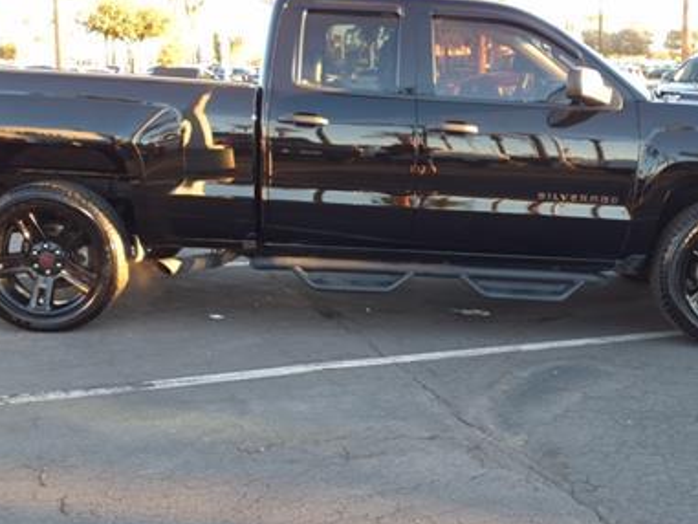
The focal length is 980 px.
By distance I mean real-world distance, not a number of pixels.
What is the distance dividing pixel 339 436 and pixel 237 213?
1967 millimetres

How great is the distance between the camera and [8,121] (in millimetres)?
5914

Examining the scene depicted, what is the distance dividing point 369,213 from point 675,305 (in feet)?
6.21

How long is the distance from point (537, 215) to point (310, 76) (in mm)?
1596

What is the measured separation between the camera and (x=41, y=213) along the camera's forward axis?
6160 millimetres

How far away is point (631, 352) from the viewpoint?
227 inches

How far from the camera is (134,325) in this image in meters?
6.33

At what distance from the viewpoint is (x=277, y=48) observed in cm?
590

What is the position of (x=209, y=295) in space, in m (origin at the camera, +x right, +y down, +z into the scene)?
(-1.00, 0.24, 7.11)

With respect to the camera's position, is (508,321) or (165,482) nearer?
(165,482)

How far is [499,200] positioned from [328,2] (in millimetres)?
1603

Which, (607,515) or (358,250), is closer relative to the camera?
(607,515)

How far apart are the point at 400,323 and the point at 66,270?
6.97 feet

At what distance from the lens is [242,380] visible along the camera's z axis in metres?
5.25

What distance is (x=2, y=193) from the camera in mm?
6304

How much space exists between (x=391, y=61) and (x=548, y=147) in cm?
107

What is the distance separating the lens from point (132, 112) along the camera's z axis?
5.84 m

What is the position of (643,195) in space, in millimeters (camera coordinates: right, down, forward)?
(1743, -395, 5747)

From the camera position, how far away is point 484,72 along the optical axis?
5.83 m

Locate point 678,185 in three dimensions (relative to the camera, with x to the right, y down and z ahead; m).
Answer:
(1.97, -0.45, 5.79)
